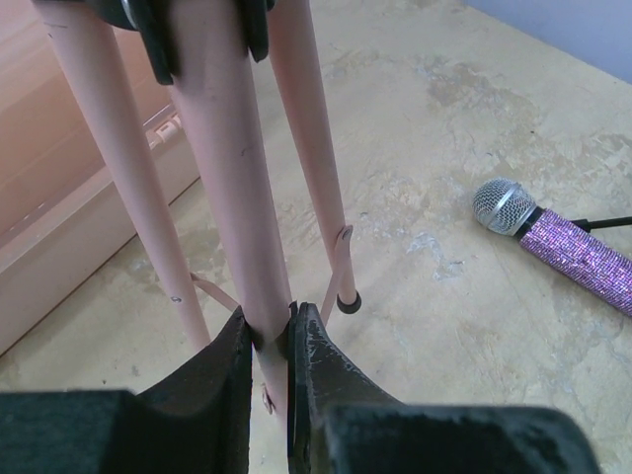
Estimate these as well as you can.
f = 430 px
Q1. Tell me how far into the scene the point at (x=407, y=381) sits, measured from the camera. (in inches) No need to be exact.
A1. roughly 14 in

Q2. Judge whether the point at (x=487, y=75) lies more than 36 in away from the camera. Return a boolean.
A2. false

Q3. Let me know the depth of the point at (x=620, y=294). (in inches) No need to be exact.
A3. roughly 14 in

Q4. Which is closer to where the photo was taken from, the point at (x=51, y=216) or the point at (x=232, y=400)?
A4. the point at (x=232, y=400)

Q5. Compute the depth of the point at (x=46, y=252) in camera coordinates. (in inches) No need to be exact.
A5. roughly 14 in

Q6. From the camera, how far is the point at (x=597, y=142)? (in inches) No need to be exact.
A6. roughly 19 in

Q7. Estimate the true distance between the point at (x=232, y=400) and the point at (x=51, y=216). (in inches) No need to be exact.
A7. roughly 13 in

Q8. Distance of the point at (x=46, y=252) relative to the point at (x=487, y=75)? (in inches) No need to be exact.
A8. roughly 21 in

